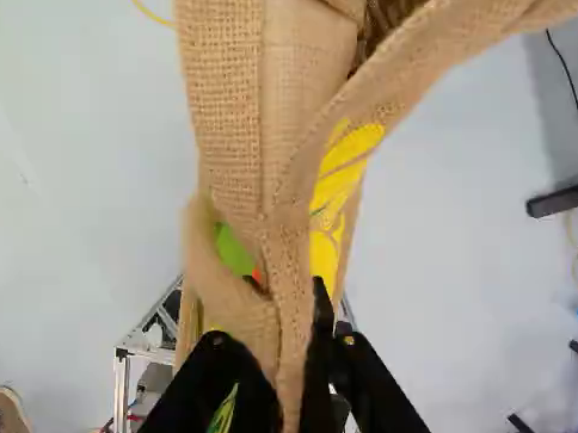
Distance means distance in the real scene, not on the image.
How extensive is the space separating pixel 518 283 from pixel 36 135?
189.7 centimetres

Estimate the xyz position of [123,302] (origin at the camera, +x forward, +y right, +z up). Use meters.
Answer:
(1.162, -0.687, -0.357)

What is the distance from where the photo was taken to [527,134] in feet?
3.231

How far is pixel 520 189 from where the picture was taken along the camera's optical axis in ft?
3.387

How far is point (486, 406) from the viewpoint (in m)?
1.257

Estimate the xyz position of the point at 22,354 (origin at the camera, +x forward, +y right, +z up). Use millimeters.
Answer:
(1219, -1198, -622)

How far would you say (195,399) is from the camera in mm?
101

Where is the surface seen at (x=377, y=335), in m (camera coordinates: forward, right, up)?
(1.186, 0.368, -0.494)

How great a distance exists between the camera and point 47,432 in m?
1.310

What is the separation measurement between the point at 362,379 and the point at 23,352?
173.6cm

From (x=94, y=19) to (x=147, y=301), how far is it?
1.024 meters

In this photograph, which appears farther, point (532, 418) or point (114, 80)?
point (532, 418)

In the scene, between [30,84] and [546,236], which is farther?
[546,236]

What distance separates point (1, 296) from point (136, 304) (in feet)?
1.942

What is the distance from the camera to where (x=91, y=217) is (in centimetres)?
107.5

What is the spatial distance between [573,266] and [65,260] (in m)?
1.998

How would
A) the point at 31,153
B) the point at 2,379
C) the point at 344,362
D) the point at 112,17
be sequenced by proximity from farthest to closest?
the point at 2,379
the point at 31,153
the point at 112,17
the point at 344,362

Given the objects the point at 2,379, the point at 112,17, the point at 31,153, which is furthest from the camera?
the point at 2,379

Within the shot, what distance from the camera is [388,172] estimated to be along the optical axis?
102.3 cm

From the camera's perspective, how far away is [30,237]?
43.12 inches

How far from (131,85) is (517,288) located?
161.2cm

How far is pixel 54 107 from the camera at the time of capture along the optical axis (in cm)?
97.6
